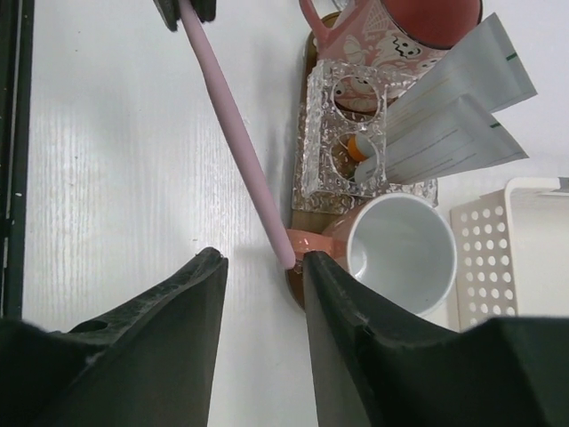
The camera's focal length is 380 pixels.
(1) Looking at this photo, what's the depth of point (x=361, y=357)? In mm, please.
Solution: 73
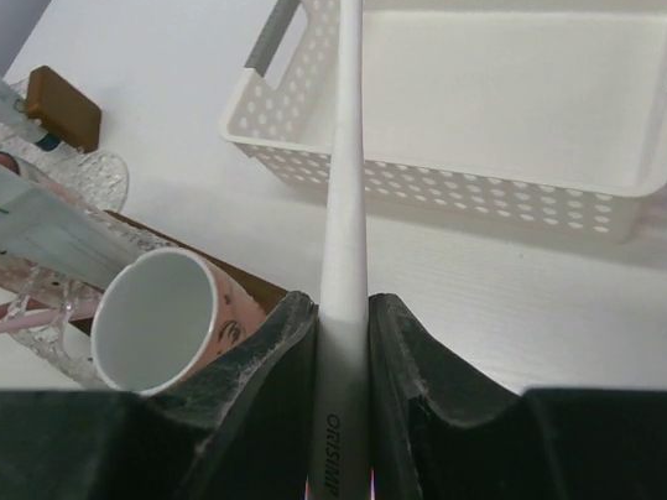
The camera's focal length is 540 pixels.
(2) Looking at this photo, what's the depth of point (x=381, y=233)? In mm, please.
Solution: 402
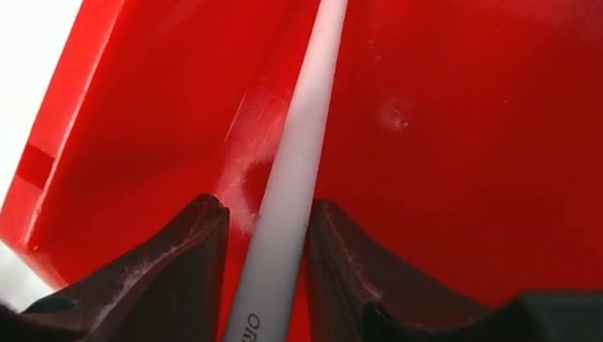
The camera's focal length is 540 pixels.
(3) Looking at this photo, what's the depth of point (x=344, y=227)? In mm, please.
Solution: 117
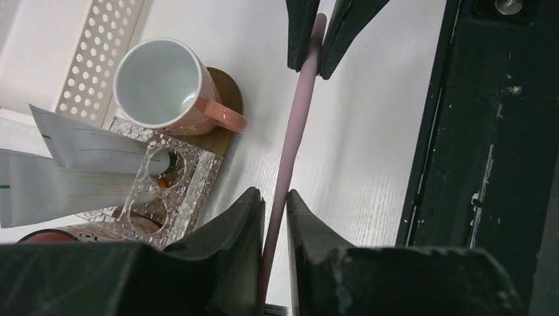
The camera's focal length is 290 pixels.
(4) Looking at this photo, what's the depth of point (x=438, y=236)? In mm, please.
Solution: 329
